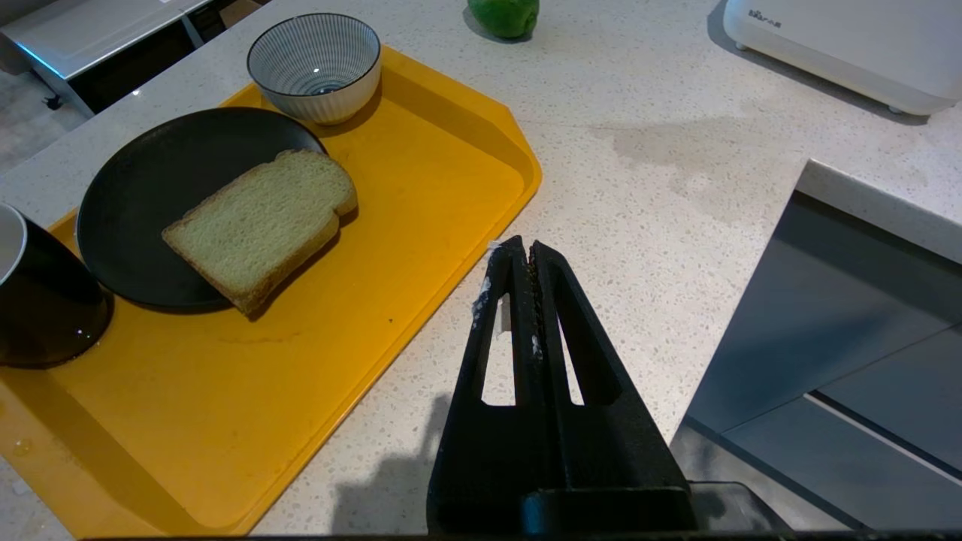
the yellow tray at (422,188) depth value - 44 centimetres
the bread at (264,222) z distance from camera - 37 centimetres
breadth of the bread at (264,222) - 13 centimetres
